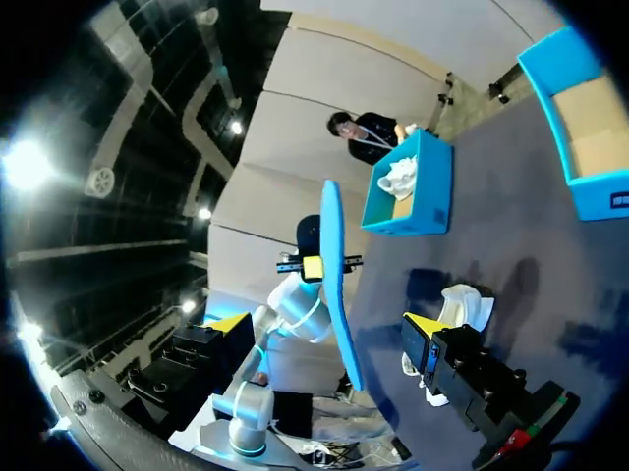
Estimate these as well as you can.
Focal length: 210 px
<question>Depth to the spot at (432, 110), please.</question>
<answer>5.8 feet</answer>
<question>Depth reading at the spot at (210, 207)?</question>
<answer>15.8 feet</answer>
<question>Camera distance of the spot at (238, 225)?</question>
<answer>5.5 feet</answer>
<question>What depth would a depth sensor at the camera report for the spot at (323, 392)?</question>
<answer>7.2 feet</answer>
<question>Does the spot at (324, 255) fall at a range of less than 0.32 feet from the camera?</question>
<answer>no</answer>
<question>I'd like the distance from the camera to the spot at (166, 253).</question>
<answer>13.3 feet</answer>
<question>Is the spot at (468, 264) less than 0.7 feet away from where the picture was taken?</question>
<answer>no</answer>
